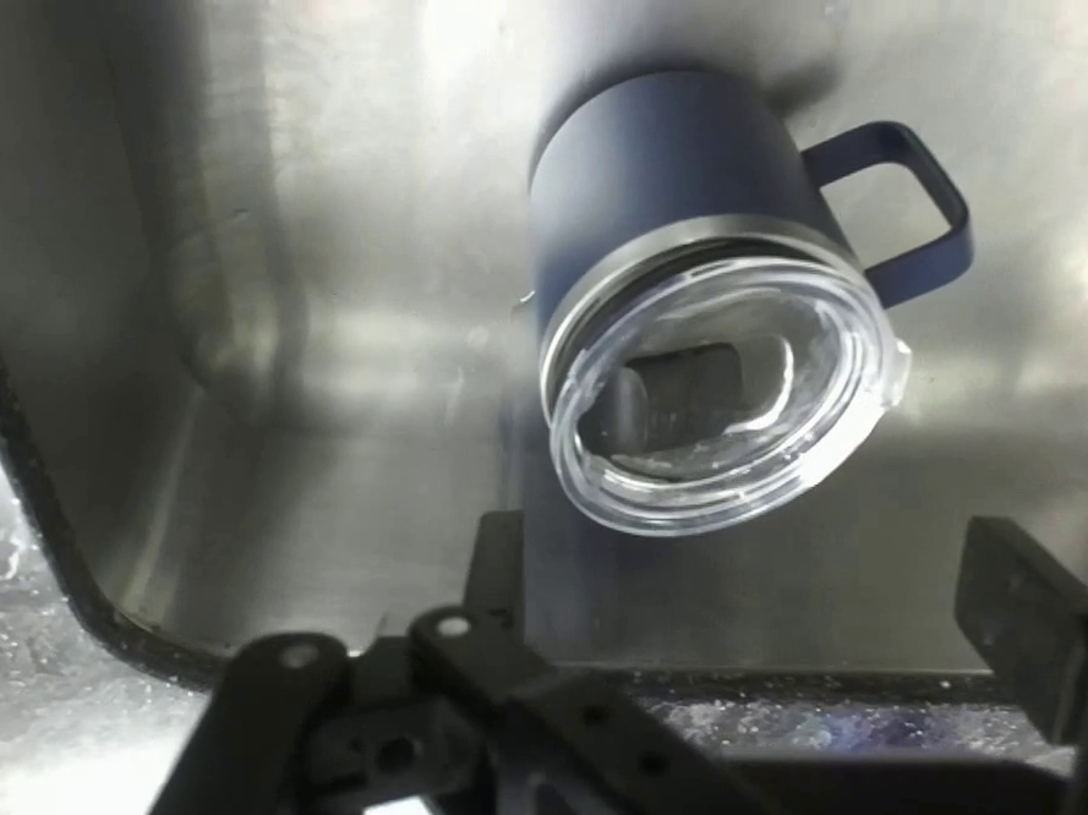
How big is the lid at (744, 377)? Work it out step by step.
Real span ≈ 9.0 cm
Edges: (563, 485), (877, 299)
Span in pixels = √((877 - 563)² + (485 - 299)²) = 365 px
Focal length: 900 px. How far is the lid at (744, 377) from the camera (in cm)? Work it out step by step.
Depth = focal length × real span / span in pixels = 900 × 9.0 / 365 = 22.2 cm
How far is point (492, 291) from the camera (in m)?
0.325
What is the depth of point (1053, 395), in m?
0.384
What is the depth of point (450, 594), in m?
0.290
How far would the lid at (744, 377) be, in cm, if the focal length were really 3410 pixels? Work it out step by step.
Depth = focal length × real span / span in pixels = 3410 × 9.0 / 365 = 84.1 cm
